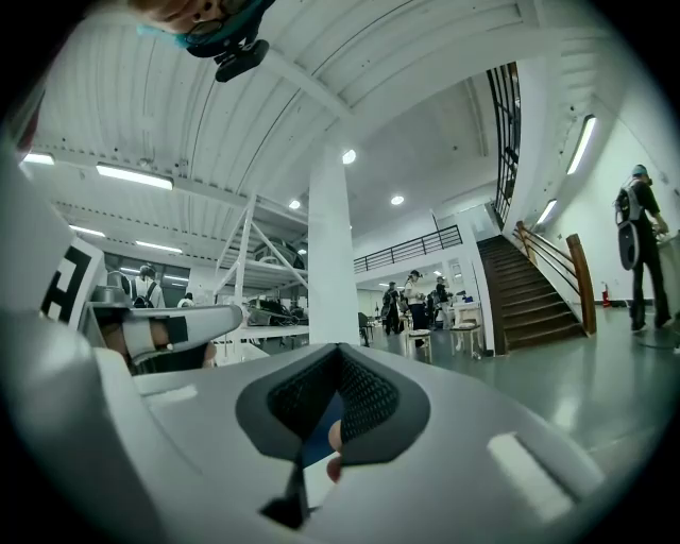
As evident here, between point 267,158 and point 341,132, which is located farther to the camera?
point 267,158

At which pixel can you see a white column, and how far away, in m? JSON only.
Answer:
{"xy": [332, 255], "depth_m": 1.033}

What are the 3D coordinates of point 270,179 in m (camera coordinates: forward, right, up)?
(1.936, -0.954, 1.188)

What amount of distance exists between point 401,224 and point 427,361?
5701 mm

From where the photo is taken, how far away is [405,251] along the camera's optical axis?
6.00 meters

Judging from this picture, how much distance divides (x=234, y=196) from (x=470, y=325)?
388.4cm

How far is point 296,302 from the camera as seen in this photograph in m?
6.70

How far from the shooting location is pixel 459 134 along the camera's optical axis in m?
3.29

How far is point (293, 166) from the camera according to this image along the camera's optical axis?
179.8cm

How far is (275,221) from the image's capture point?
1228mm

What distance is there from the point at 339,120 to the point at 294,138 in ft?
1.68

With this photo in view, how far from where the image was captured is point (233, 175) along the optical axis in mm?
1742

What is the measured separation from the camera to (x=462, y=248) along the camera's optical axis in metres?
4.46

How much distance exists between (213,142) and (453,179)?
6980 mm

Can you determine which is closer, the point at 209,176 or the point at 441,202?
the point at 209,176

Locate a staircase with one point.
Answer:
(531,302)

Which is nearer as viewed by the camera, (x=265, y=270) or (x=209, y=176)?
(x=265, y=270)

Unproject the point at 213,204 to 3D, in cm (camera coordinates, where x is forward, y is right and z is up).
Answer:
(217.0, -211.9, 102.7)

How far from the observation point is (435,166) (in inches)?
179.12
